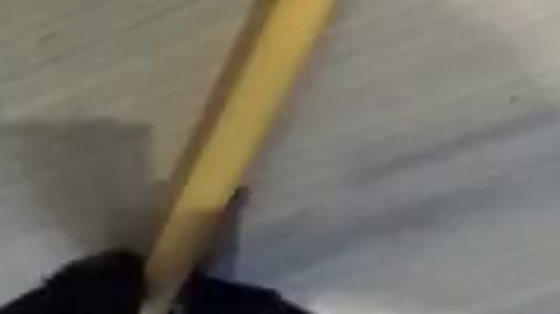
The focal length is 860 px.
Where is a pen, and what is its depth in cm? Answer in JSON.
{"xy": [240, 106], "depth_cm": 17.3}
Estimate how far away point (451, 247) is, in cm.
21.4
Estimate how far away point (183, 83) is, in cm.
17.7
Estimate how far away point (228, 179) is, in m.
0.18
